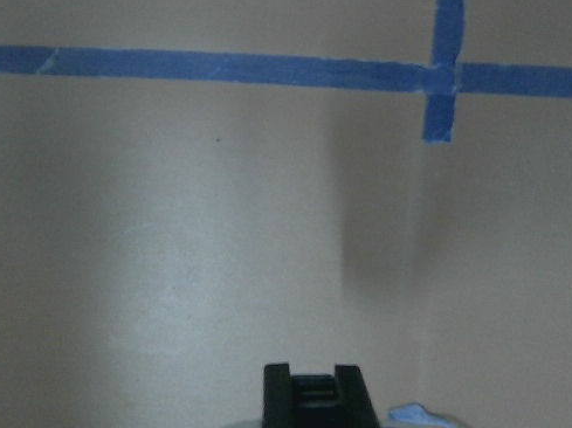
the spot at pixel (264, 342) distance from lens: 21 centimeters.
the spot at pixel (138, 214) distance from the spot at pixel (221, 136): 4 centimeters.
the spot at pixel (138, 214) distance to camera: 20 centimeters.
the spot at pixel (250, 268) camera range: 21 centimeters.
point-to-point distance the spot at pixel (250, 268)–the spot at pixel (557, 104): 12 centimeters.
